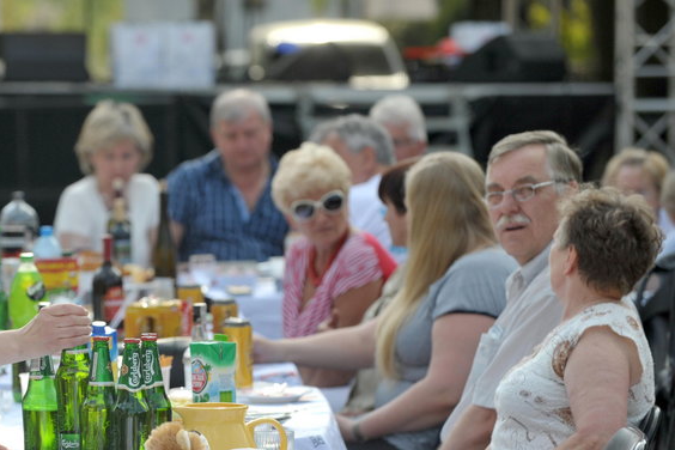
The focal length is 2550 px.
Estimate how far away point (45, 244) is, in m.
9.297
